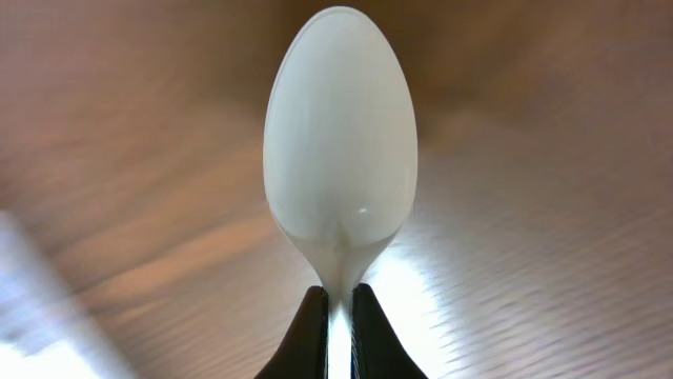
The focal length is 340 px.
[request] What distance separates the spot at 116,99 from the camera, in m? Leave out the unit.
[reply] 0.169
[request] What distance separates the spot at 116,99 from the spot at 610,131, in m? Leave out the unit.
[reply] 0.225
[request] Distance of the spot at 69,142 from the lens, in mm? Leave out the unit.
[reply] 179
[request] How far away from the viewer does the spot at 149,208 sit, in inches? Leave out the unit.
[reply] 7.1
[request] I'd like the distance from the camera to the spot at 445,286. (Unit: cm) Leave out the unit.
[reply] 16.6
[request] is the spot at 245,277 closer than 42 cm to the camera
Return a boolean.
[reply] True
